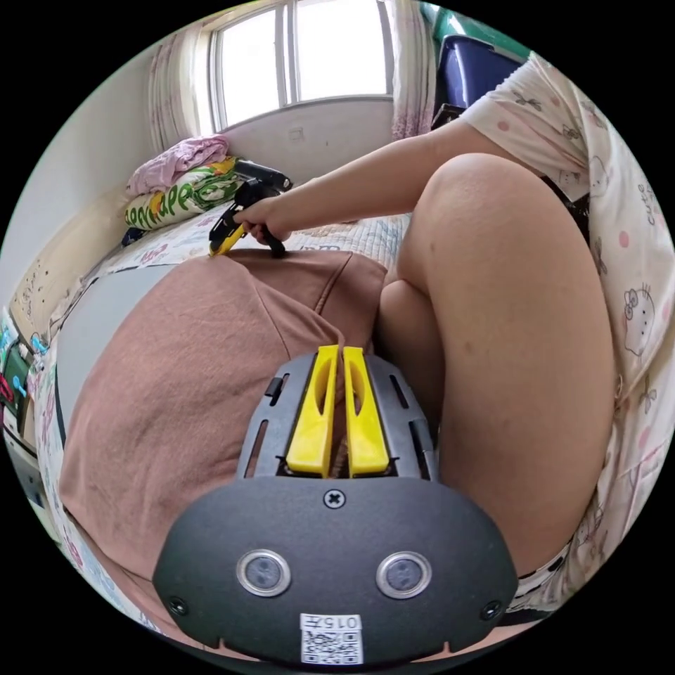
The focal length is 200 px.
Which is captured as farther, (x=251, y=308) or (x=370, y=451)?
(x=251, y=308)

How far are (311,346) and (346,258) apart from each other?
201 mm

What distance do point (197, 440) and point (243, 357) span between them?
9.1cm

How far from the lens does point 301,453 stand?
0.211ft

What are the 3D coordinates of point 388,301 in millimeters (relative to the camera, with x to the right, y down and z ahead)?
(64, -61, 262)

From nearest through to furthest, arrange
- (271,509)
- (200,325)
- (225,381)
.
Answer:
1. (271,509)
2. (225,381)
3. (200,325)

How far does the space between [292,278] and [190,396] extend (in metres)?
0.214

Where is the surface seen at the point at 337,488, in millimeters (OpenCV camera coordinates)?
(-1, 41, 49)

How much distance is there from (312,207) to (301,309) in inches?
6.11

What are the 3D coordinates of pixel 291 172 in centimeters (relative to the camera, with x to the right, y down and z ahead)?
(-37.9, -131.0, 112.5)

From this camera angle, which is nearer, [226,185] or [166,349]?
[166,349]

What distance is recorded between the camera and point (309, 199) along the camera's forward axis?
0.767 feet

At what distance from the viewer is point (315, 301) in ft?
0.836

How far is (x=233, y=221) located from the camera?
303mm

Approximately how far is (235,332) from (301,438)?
174 millimetres

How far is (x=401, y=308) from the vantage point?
0.798 feet

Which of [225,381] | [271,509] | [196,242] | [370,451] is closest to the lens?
[271,509]

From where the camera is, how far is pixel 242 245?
0.430 metres

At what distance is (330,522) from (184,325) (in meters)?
0.268

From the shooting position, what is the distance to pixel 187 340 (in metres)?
0.190

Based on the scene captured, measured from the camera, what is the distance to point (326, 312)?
248 millimetres

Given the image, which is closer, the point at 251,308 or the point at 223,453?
the point at 223,453

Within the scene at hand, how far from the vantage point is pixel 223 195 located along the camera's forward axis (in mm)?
1039
